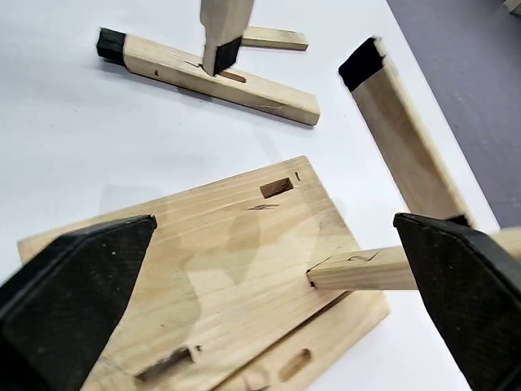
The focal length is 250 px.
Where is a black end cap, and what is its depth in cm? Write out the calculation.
Position in the image: (111, 41)
Edges: (109, 59), (116, 31)
Size in pixels = √((116 - 109)² + (59 - 31)²) = 29 px
True size ≈ 3.1 cm
Depth = focal length · true size / size in pixels = 250 · 3.1 / 29 = 26.7 cm
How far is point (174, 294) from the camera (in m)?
0.18
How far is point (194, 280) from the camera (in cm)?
19.1
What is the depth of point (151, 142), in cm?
25.1
